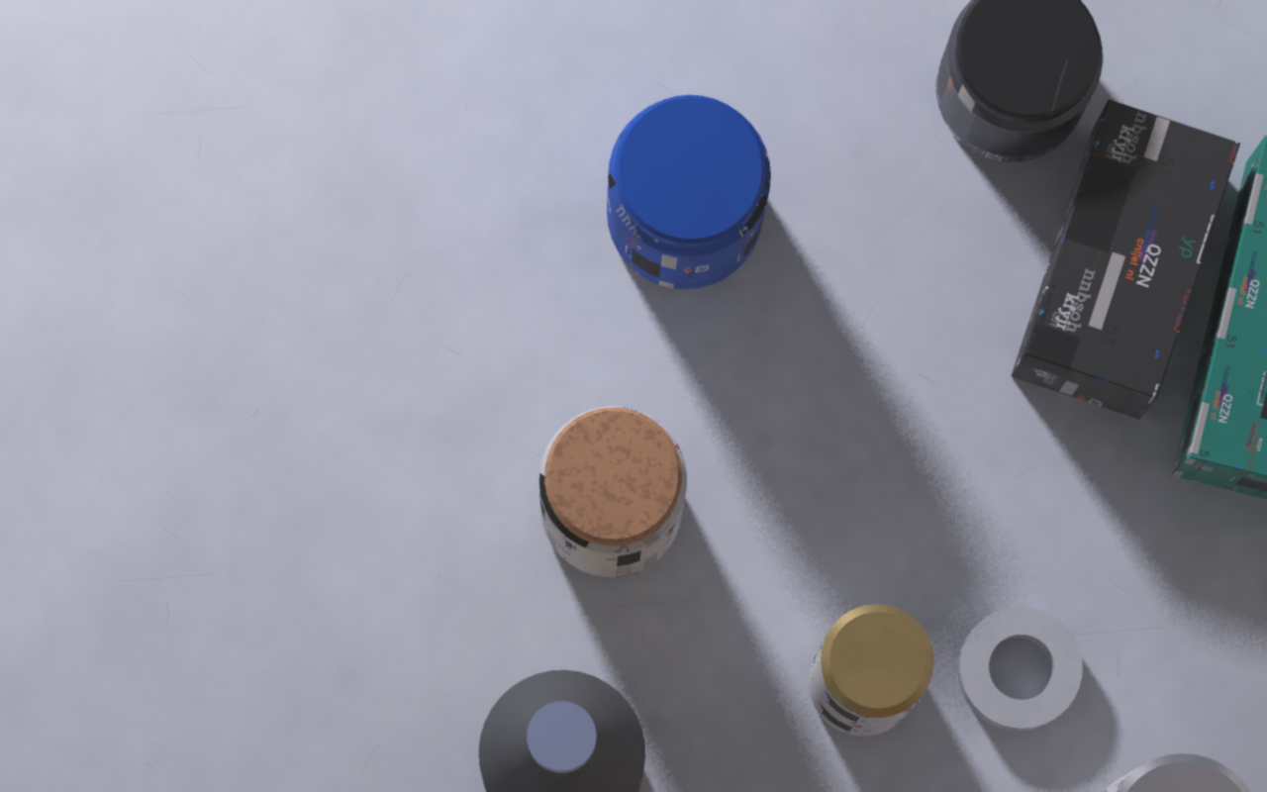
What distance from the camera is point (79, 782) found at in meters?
2.545

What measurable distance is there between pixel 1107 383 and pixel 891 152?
176 millimetres

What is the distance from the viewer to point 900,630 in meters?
2.425

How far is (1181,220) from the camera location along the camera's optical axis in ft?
8.231

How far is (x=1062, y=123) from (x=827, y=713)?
0.306 meters

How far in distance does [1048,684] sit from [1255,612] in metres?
0.110

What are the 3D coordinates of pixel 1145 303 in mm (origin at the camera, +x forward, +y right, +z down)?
(2503, 246, -45)

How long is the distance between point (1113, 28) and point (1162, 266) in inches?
6.12

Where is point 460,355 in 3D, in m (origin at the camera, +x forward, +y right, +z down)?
(2.575, -0.085, -0.020)

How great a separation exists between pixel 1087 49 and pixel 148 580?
52.7 cm

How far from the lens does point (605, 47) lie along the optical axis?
8.521 ft

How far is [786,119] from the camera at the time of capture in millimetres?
2593

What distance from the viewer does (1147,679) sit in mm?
2558

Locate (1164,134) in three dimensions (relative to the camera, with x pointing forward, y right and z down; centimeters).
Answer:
(251.4, 25.7, -12.6)

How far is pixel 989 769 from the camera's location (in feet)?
8.370

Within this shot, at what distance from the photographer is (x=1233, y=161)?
251.3 centimetres

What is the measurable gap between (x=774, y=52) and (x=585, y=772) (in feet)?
1.484

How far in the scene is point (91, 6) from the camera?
2.597 meters
